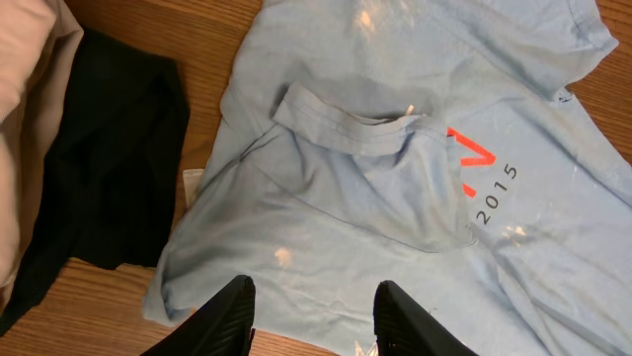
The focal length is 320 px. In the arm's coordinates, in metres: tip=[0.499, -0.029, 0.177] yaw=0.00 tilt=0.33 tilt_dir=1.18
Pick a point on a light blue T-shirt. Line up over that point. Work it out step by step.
Light blue T-shirt: pixel (416, 167)
Spot straight below the gripper: (287, 186)
Error right in the picture: about 0.113 m
Error up in the picture: about 0.016 m
Picture right, in the arm's axes = (cos(yaw), sin(yaw)) = (cos(0.00), sin(0.00)) = (1.000, 0.000)
Picture up, in the arm's axes = (-sin(yaw), cos(yaw)) = (0.000, 1.000)
Move = error right * picture right + error up * picture up = 0.113 * (1.000, 0.000) + 0.016 * (0.000, 1.000) = (0.113, 0.016) m
New position = tip + move = (0.499, -0.029) + (0.113, 0.016) = (0.612, -0.013) m
Length of the move = sqrt(0.113^2 + 0.016^2) = 0.114 m
Already lined up (within 0.02 m)? 0.114 >= 0.02, so no
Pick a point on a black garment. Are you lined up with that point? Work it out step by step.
Black garment: pixel (113, 157)
Spot straight below the gripper: (287, 186)
Error right in the picture: about -0.121 m
Error up in the picture: about 0.027 m
Picture right, in the arm's axes = (cos(yaw), sin(yaw)) = (cos(0.00), sin(0.00)) = (1.000, 0.000)
Picture up, in the arm's axes = (-sin(yaw), cos(yaw)) = (0.000, 1.000)
Move = error right * picture right + error up * picture up = -0.121 * (1.000, 0.000) + 0.027 * (0.000, 1.000) = (-0.121, 0.027) m
New position = tip + move = (0.499, -0.029) + (-0.121, 0.027) = (0.378, -0.002) m
Length of the move = sqrt((-0.121)^2 + 0.027^2) = 0.124 m
Lined up (within 0.02 m)? 0.124 >= 0.02, so no
